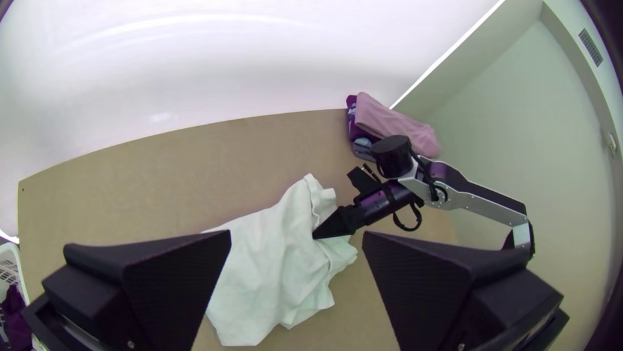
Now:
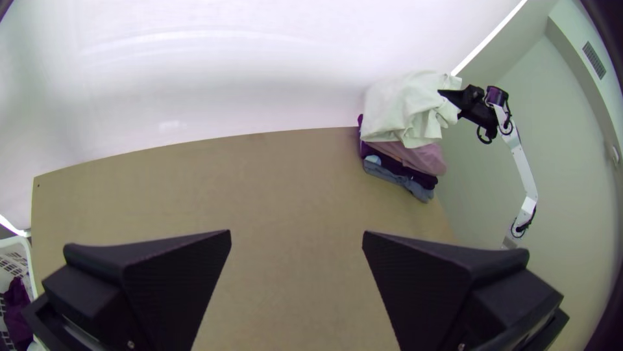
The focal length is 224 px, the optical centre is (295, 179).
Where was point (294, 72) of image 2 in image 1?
[277, 54]
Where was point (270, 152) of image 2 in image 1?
[254, 138]
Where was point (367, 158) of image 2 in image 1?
[357, 141]
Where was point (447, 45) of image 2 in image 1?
[439, 25]
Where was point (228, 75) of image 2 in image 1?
[205, 60]
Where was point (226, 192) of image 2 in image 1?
[208, 182]
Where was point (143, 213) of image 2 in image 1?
[125, 209]
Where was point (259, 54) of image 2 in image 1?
[238, 36]
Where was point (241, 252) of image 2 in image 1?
hidden
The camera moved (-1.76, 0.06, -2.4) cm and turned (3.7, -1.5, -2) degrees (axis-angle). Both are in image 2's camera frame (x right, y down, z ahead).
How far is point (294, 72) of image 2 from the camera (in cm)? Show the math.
Same point in image 1: (277, 54)
Lens distortion: too large to triangulate
Estimated depth ≈ 46.5 cm
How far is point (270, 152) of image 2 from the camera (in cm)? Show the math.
Same point in image 1: (254, 138)
Lens distortion: small
Corrected for the turn = (254, 138) rotated by (-3.7, 1.5, 2) degrees = (262, 152)
Disparity in x = 262 - 270 = -8 px, too small to triangulate
Estimated depth ≈ 52.6 cm
